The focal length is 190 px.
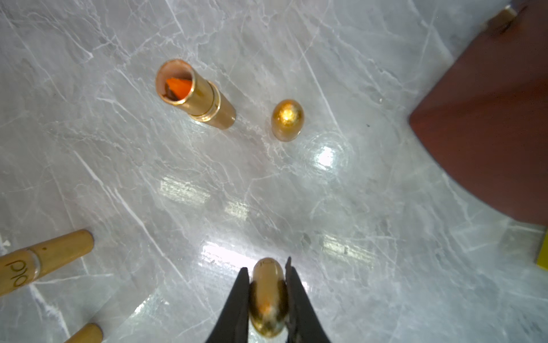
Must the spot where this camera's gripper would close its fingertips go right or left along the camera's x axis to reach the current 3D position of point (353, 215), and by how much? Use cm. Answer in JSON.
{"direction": "right", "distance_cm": 5.6}

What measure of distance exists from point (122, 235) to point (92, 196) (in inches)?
1.38

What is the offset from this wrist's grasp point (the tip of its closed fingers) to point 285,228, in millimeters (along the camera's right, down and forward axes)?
(11, -12, 36)

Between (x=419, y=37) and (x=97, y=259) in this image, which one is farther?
(x=97, y=259)

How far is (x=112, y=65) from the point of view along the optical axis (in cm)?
13.7

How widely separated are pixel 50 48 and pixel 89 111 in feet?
0.172

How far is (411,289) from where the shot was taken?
0.412ft

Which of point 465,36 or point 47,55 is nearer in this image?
point 465,36

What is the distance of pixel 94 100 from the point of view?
0.457 feet

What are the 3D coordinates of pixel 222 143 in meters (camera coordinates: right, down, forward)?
(-0.032, -0.016, 0.133)

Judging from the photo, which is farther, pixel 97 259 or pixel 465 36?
pixel 97 259

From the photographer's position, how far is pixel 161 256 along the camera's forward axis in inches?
5.52

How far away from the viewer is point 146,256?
0.463 ft

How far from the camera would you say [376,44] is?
4.77 inches

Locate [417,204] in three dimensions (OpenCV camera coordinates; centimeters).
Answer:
(9.6, 2.2, 12.3)

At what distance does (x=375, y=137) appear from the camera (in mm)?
124

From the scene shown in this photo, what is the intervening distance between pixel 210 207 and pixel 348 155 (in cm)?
10.0

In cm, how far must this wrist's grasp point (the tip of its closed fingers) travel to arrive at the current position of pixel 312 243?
4.6

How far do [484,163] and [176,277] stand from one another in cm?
19.7

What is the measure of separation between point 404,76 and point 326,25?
5.8 cm

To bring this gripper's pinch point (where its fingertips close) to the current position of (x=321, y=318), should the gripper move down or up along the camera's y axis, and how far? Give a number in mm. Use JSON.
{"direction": "down", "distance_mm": 46}

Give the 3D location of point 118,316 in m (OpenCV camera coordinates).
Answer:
(-0.114, 0.105, 0.146)

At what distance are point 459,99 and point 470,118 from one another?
0.034ft

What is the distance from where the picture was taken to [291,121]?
0.092 metres

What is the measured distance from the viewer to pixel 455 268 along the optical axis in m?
0.123
